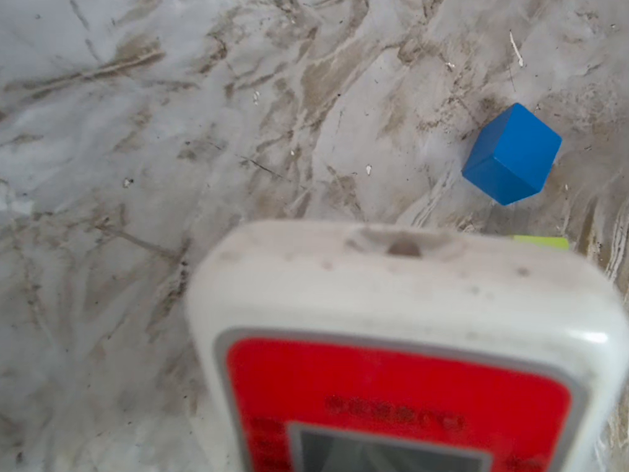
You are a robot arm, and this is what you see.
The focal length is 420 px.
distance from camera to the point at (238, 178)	0.196m
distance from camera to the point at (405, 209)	0.204m
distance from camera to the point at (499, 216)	0.210m
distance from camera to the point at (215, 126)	0.197m
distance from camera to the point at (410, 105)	0.211m
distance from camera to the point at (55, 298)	0.181m
